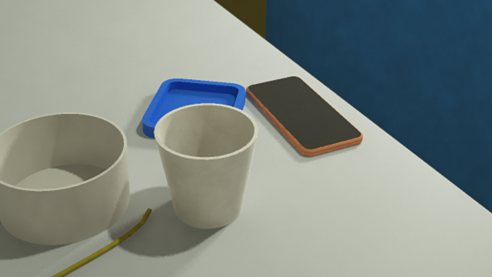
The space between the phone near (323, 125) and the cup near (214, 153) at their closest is 0.090 m.
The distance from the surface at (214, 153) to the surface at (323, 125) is 0.146 m.
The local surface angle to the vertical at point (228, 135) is 9°.
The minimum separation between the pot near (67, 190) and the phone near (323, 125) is 0.172 m.
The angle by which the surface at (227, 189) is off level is 81°.
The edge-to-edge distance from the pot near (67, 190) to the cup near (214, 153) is 0.030 m.
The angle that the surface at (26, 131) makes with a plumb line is 2°.
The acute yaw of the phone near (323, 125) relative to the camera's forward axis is 25°.
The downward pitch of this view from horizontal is 33°.
